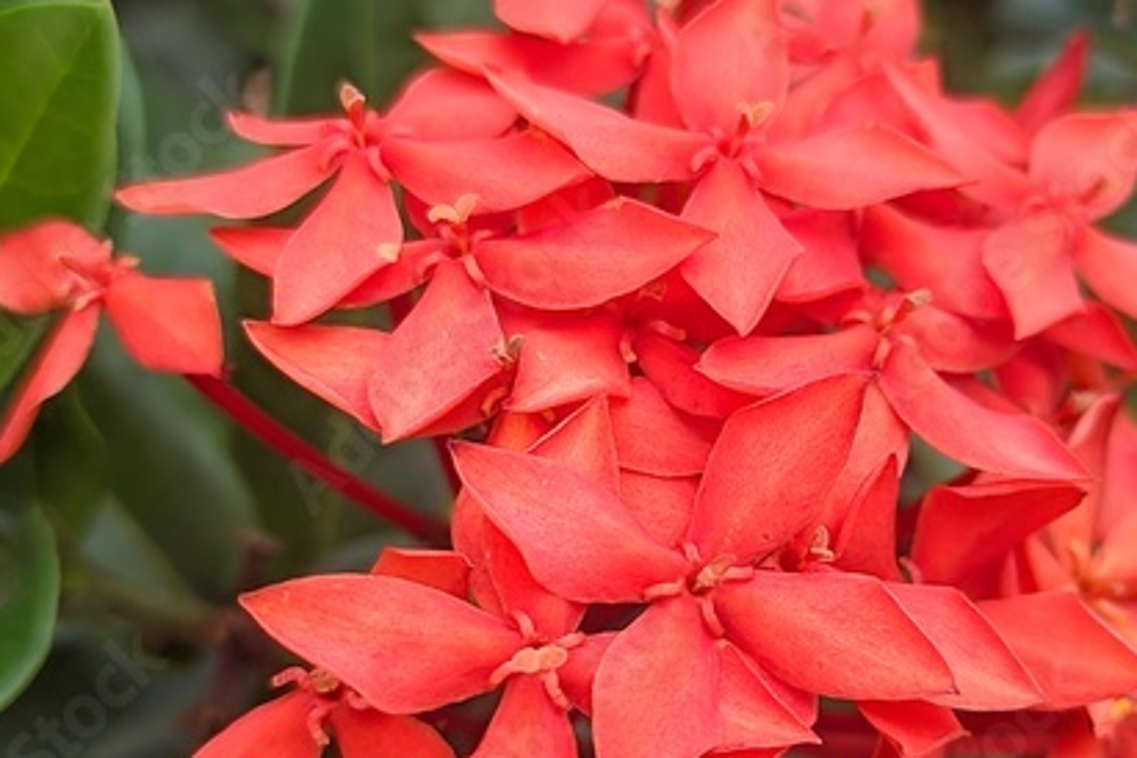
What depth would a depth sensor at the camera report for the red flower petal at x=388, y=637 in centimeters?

18.2 centimetres

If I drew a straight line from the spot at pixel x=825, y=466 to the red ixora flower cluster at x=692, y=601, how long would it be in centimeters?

1.3 centimetres

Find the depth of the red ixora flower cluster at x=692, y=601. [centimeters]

18.2 centimetres

